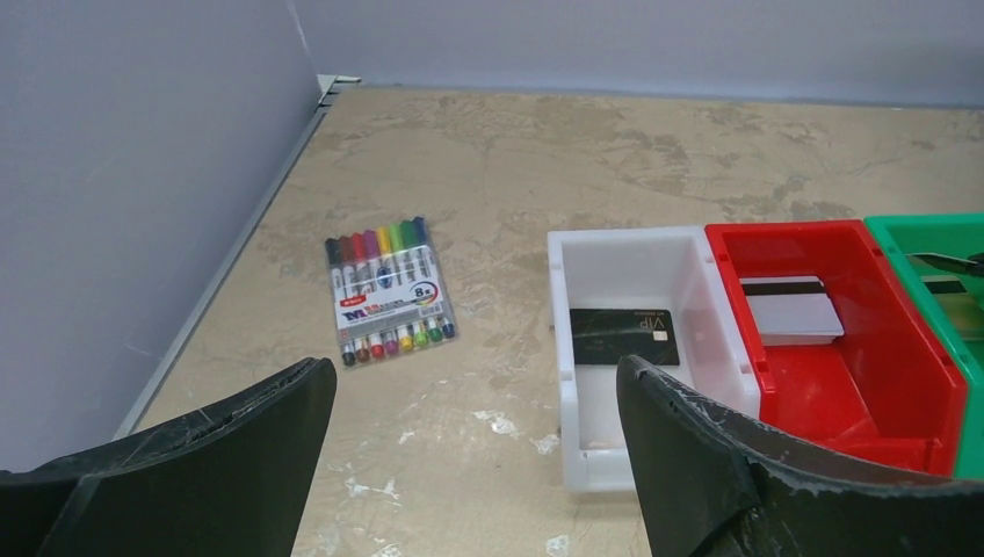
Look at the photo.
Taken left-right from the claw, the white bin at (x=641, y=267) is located 4.8 inches right.
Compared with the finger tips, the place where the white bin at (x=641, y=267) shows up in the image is higher.
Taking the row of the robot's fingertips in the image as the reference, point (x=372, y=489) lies below it.
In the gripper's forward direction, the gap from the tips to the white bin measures 7.8 inches.
